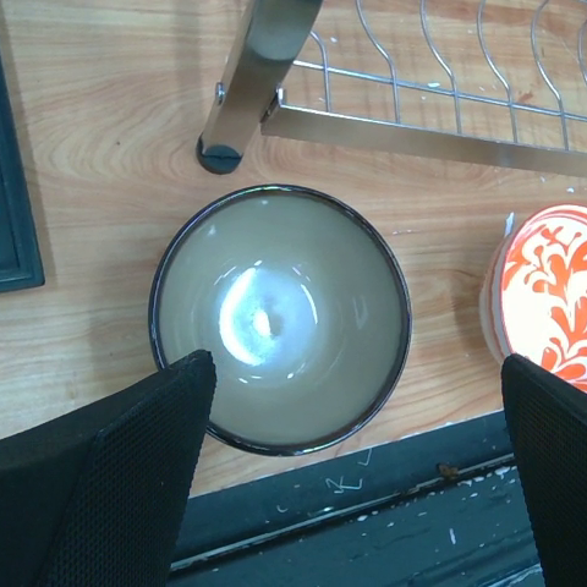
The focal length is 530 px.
Prompt: How far past the fingertips, in the pointing direction, is the beige bowl @ (278, 294), in cm? Roughly is fine. Digits only.
Response: 9

Prompt: How far must the arm move sideways so the gripper is aligned with the beige bowl @ (278, 294), in cm? Roughly is fine.
Response: left: 4

Prompt: Give me the range from the camera to the orange-white patterned bowl @ (566, 308). Answer in cm. Roughly is fine. Digits only.
Response: 33

Prompt: Which way, and how far, should the hand shift sideways to be centered on the orange-white patterned bowl @ (566, 308), in cm? Roughly is fine.
Response: right: 13

